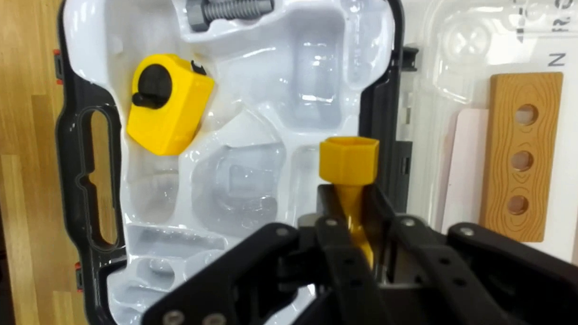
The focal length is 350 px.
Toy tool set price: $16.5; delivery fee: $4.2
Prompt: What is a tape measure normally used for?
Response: It is used for measuring lengths and distances.

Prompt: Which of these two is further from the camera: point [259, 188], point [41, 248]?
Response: point [41, 248]

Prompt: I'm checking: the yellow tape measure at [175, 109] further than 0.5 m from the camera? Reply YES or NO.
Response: NO

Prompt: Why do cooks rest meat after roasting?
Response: Resting helps the meat keep its juices when it is cut.

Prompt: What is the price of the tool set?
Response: $16.5

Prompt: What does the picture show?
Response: A black gripper holds a yellow piece above an open toy toolbox with a few toy tools in it.

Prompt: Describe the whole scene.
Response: An open toolbox with a white molded tray sits on a wooden surface, holding a yellow toy tape measure and a grey bolt. A black gripper holds a yellow piece with a hexagonal end over the tray. To the right, a wood-grain piece with three holes lies in a clear plastic section.

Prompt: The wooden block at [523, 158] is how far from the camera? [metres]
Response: roughly 0.225 m

